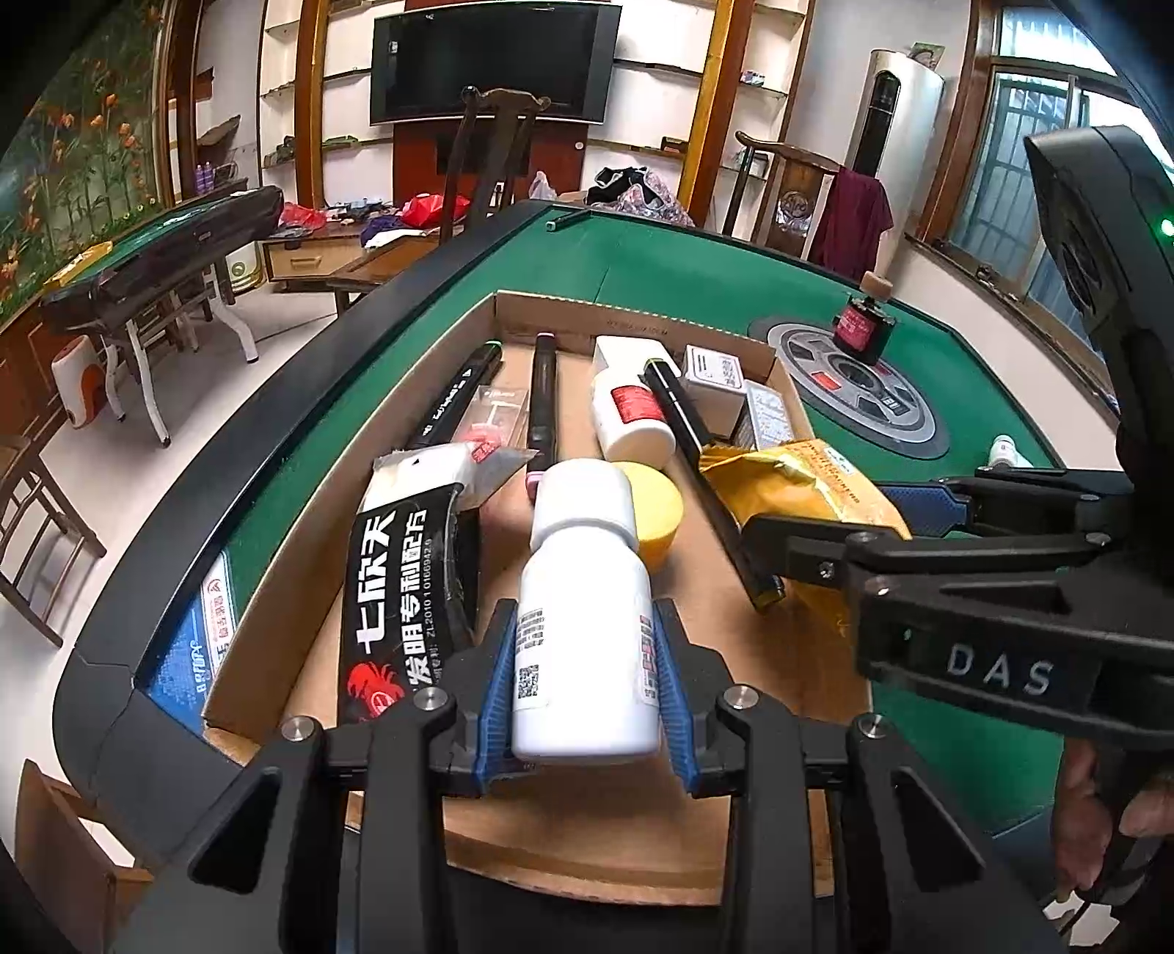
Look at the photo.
**Question:** How far away does the white bottle located at 585,660 sit from the point where this was shot, in millimetres?
**Answer:** 87 mm

**Question:** The cardboard box located at 617,833 to the white bottle located at 585,660, how far, in millimetres?
**Answer:** 77 mm

**Question:** Distance of the cardboard box located at 617,833 from the lens, in millimetres?
**Answer:** 112 mm

**Question:** How wide is the white bottle located at 585,660 from the gripper's point of view, in millimetres?
**Answer:** 31 mm

